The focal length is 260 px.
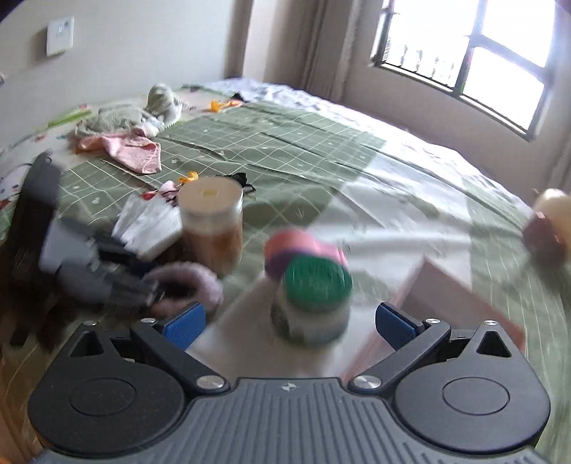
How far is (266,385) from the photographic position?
57mm

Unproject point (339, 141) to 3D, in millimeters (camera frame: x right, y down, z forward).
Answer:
(151, -294, 739)

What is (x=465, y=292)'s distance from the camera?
273 mm

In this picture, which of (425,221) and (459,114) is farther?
(459,114)

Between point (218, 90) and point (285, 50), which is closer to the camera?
point (218, 90)

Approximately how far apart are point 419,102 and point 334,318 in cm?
198.4

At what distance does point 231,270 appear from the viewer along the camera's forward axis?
0.331 metres

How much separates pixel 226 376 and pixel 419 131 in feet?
6.677

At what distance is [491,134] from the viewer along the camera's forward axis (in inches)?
54.22

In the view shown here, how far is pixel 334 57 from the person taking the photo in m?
1.677

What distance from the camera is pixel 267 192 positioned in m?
0.446

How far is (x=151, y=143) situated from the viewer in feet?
1.733

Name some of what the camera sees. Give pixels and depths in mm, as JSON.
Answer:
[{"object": "green-lidded jar", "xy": [314, 300], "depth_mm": 227}]

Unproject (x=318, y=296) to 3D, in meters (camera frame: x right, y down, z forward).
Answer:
(0.027, 0.048, 0.230)

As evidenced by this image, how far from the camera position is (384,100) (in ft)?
5.705

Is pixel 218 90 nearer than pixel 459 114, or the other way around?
pixel 218 90

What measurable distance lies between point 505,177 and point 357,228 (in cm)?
183.5

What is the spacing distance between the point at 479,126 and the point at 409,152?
1.238 metres
